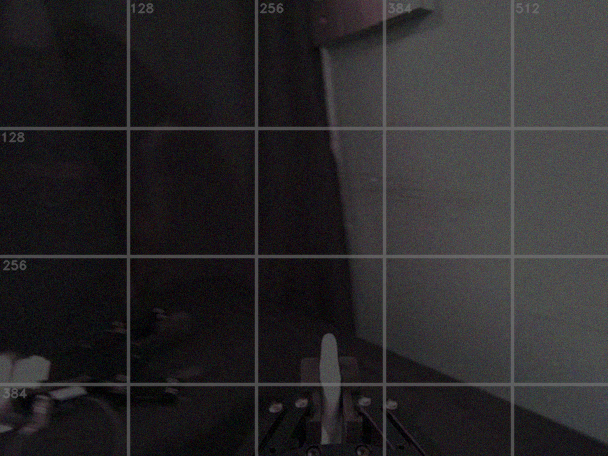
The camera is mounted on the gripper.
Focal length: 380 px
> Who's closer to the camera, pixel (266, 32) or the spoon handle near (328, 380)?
the spoon handle near (328, 380)
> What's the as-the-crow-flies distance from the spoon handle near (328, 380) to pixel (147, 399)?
259mm
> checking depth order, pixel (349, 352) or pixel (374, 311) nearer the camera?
pixel (349, 352)
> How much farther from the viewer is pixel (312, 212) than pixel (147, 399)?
560mm
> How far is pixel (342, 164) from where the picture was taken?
888mm
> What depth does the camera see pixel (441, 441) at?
360mm
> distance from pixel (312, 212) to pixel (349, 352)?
435mm
